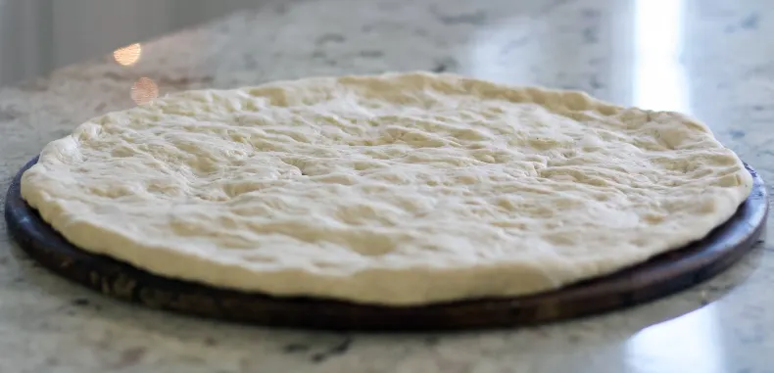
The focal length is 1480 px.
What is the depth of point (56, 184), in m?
0.703
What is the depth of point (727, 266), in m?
0.675
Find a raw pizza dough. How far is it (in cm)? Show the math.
Position in the image: (384, 185)
Edge pixels: (22, 190), (751, 180)
Span in the image = sqrt((751 - 22)^2 + (190 - 180)^2) = 729 px
Actual span ≈ 35.0 cm
Distance = focal length * actual span / span in the image = 1480 * 35.0 / 729 = 71.1 cm
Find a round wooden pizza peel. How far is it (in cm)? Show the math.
Position in the image: (387, 317)
Edge pixels: (11, 235), (751, 247)
Span in the image = sqrt((751 - 11)^2 + (247 - 235)^2) = 740 px
Actual span ≈ 31.6 cm
Distance = focal length * actual span / span in the image = 1480 * 31.6 / 740 = 63.2 cm
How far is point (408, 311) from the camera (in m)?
0.609
